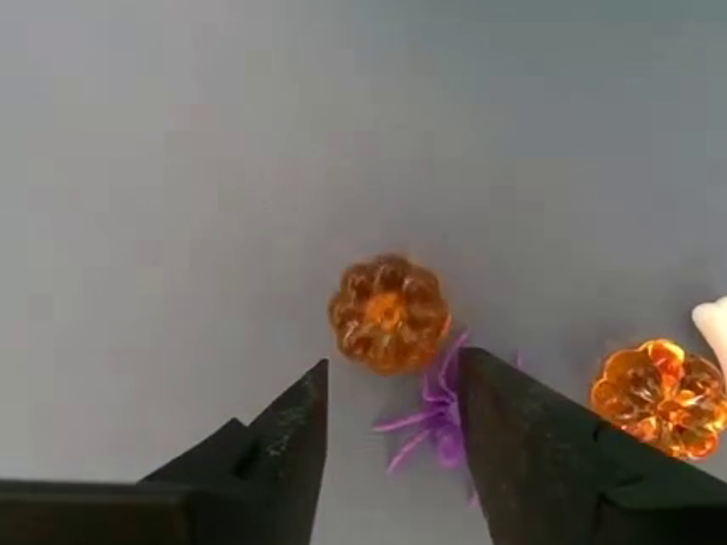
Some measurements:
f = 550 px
Distance from camera to the purple spider at <437, 425>: does it exceed 23 cm? Return a boolean.
false

Okay, how far behind the spot at <681, 527> does the spot at <211, 427> sit? Tell me briefly.
Around 7.2 cm, I think.

Find the distance between the spot at <439, 216> and the camera. Tell me briefly.
Roughly 11.7 cm.

